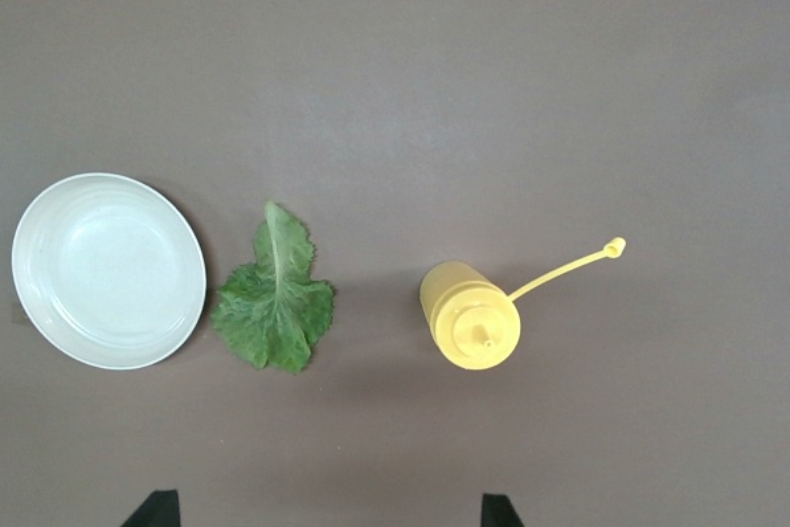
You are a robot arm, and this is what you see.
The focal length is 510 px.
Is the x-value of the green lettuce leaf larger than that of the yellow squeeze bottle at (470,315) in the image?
No
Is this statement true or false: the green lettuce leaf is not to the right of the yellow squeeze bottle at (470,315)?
True
